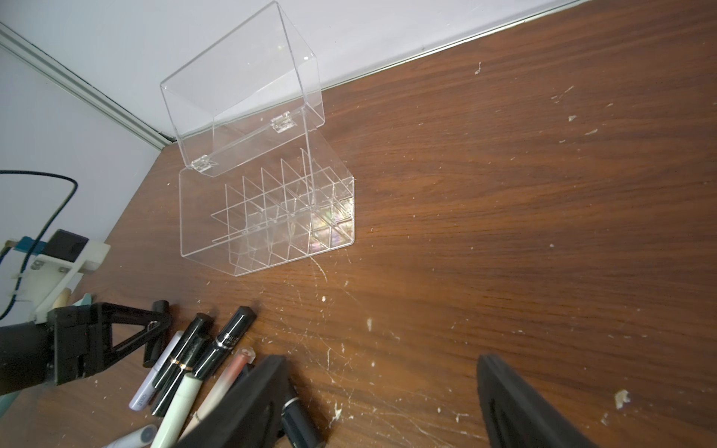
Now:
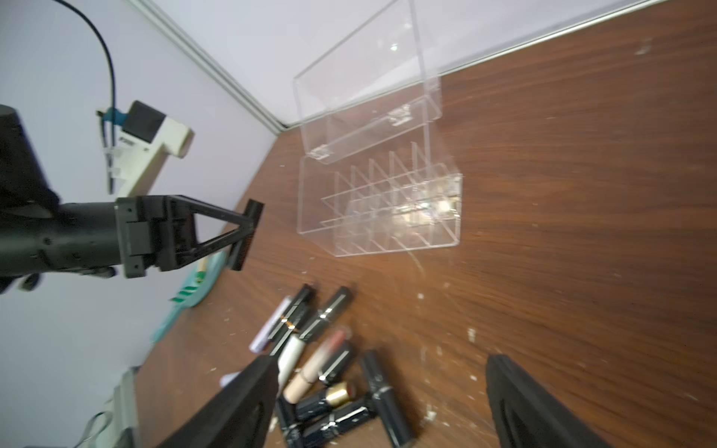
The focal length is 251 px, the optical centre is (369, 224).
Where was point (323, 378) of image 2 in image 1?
hidden
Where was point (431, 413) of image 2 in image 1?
[338, 412]
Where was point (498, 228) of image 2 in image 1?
[386, 223]
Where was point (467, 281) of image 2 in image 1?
[363, 275]
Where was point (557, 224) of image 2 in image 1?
[429, 212]
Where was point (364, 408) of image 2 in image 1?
hidden
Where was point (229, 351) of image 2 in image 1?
[100, 419]
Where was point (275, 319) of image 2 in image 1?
[162, 362]
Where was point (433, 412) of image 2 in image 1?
[339, 410]
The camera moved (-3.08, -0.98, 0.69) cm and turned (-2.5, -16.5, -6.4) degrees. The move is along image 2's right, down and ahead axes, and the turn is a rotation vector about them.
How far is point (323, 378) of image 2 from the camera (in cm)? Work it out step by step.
Same point in image 1: hidden, so can't triangulate
Depth by eye ≈ 25.4 cm
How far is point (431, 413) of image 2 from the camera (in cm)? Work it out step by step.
Same point in image 1: (338, 412)
Lens distortion: small, but non-square pixels can throw off triangulation
Depth by eye ≈ 19.9 cm
